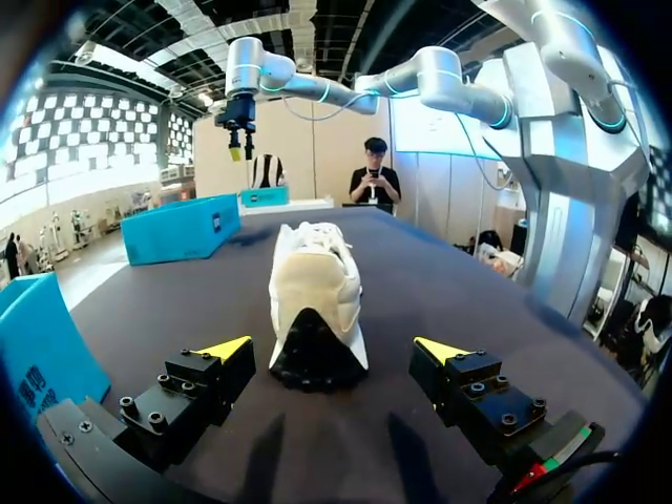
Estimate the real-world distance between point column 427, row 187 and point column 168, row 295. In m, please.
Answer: 2.562 meters
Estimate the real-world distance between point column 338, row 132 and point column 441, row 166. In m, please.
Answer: 1.227 meters
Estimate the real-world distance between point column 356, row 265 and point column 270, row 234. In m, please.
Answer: 0.366 meters
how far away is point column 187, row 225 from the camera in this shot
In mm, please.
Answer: 460 millimeters
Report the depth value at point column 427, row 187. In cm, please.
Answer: 230.4 centimeters
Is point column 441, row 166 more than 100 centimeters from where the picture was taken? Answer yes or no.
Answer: Yes
